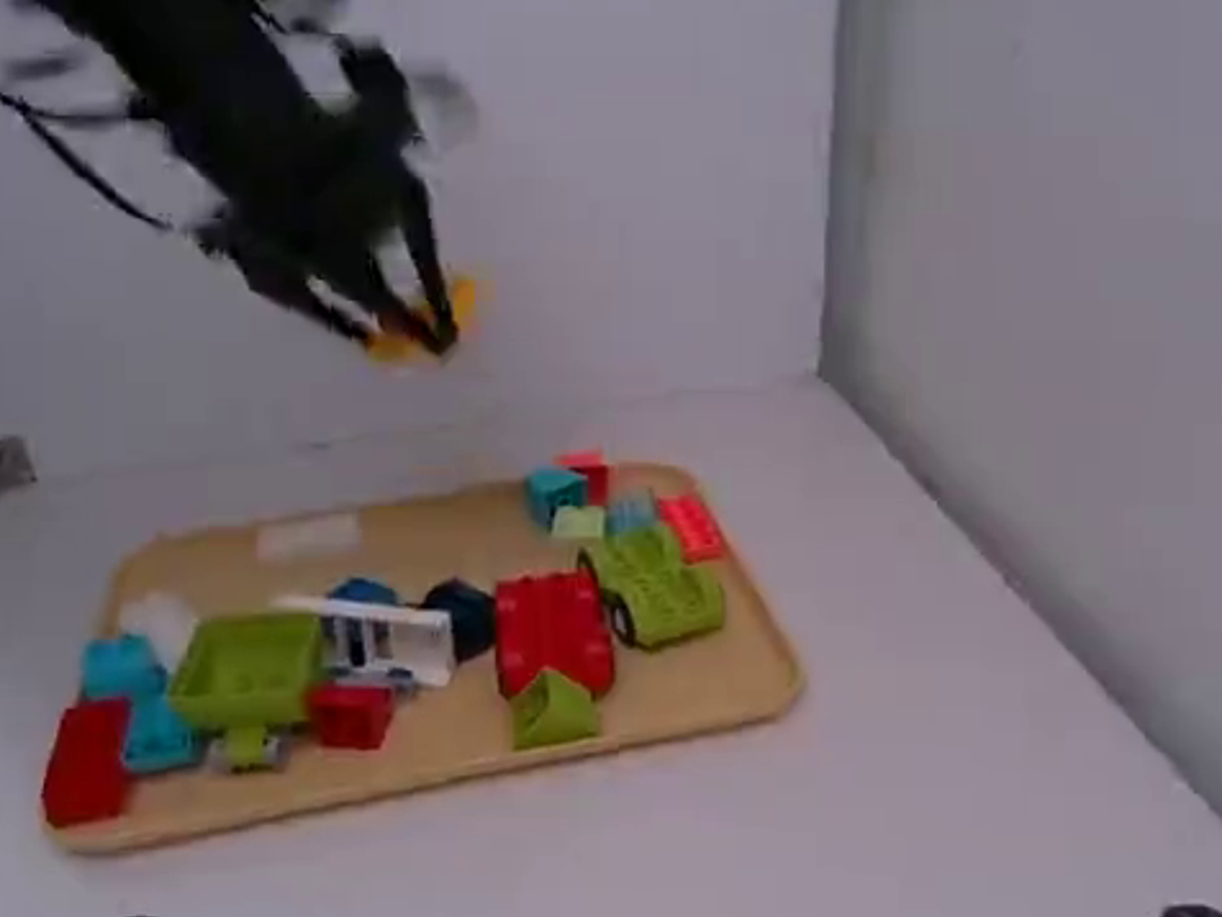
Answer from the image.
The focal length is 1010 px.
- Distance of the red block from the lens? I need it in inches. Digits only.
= 19
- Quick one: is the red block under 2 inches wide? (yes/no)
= yes
